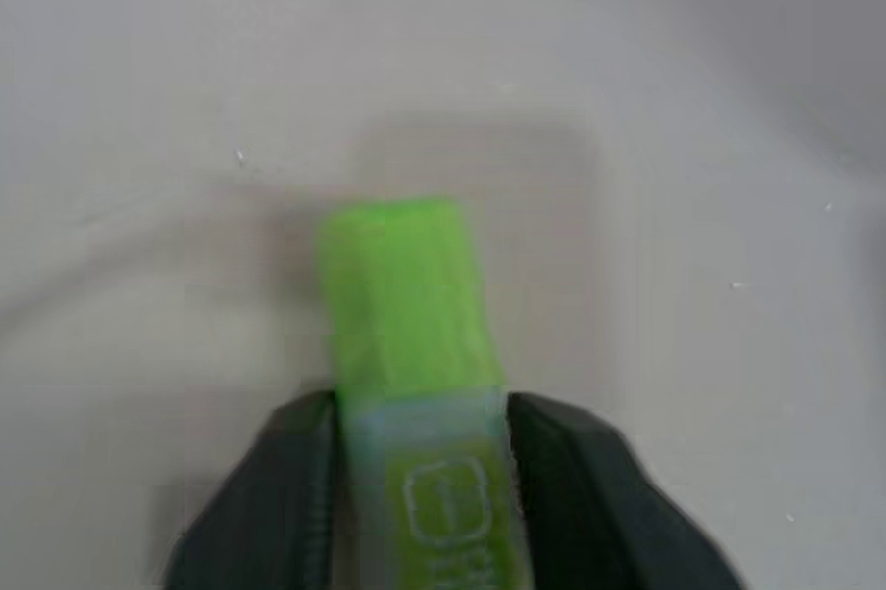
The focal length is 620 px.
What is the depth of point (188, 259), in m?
0.104
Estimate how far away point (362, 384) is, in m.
0.094
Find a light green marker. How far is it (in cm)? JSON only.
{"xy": [417, 377], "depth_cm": 9.1}
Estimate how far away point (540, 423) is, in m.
0.085
